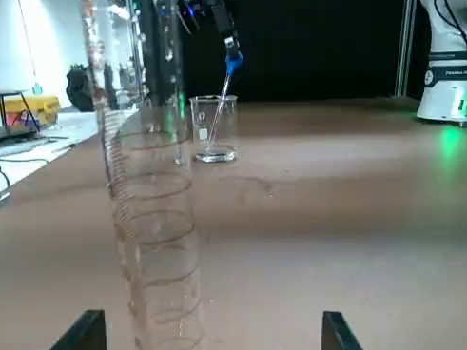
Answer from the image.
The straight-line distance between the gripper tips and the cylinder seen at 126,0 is 4.8 inches.
